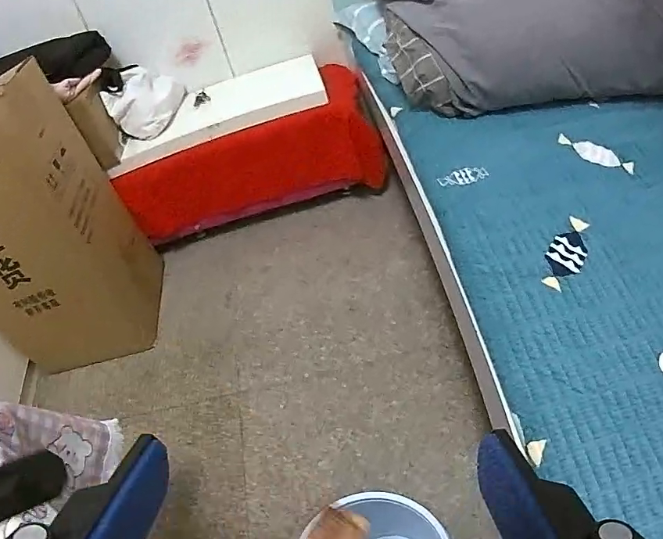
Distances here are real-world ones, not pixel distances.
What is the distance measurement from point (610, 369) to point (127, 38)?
5.135 feet

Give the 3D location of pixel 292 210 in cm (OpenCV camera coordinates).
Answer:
(-12.7, -19.4, 158.1)

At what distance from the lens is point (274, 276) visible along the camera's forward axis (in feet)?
4.619

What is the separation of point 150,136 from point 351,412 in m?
0.983

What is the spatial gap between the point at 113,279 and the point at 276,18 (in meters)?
0.946

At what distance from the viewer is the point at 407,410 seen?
3.424 feet

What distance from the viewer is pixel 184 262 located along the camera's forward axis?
1.544 meters

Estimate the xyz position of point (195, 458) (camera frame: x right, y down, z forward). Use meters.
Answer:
(-0.331, 0.453, 1.070)

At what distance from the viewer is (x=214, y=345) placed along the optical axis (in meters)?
1.289

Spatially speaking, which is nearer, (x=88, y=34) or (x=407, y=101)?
(x=407, y=101)

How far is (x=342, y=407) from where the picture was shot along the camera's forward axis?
1.086 metres

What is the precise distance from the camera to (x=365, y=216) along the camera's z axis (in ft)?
4.881

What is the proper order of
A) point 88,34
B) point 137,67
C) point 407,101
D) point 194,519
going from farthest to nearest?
point 137,67 → point 88,34 → point 407,101 → point 194,519

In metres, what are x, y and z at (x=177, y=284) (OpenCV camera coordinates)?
(-0.491, 0.042, 1.484)

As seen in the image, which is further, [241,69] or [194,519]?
[241,69]

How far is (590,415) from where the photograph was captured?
525 mm

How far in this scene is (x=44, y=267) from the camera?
1.058 meters

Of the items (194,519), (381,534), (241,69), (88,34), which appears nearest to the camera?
(381,534)

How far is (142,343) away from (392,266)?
749mm

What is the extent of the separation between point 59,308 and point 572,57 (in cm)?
139.1

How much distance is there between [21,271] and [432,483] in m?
1.101

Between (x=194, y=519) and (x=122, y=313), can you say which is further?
(x=122, y=313)

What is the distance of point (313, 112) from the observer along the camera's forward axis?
129.5 cm
